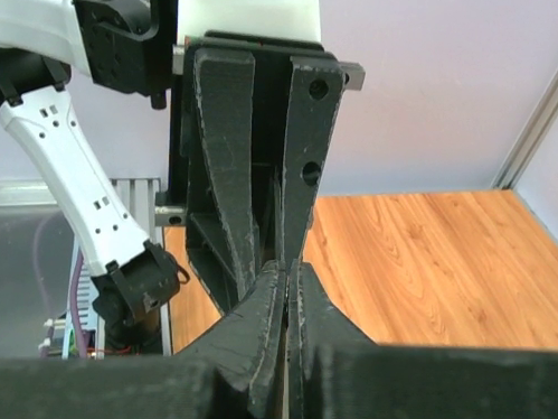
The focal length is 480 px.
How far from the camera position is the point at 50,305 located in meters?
0.635

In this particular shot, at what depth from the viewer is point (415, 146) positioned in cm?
91.7

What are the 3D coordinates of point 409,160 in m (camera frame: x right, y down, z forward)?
(0.257, -0.095, 0.938)

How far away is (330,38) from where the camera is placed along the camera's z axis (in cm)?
73.8

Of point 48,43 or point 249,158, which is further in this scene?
point 48,43

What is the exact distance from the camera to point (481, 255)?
0.827 metres

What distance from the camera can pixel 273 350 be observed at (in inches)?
3.31

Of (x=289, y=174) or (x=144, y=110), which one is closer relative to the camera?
(x=289, y=174)

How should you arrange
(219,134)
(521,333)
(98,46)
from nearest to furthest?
1. (219,134)
2. (98,46)
3. (521,333)

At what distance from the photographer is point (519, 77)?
85.9 centimetres

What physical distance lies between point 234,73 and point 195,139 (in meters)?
0.034

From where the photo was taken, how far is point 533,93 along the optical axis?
89.1 centimetres

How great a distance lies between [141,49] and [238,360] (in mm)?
242

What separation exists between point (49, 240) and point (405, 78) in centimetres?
62.4

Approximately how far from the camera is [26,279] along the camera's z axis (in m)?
0.659

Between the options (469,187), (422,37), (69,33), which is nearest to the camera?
(69,33)

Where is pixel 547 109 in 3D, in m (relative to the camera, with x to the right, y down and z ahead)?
(0.510, -0.190, 0.901)

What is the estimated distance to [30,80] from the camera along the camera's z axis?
471 mm

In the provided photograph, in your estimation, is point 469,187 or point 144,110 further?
point 469,187

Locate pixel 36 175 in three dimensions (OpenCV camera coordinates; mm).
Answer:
(-395, -55, 787)

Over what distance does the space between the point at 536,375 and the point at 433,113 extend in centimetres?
90.0

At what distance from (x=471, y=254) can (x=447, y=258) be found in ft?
0.162

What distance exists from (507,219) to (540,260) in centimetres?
10.7
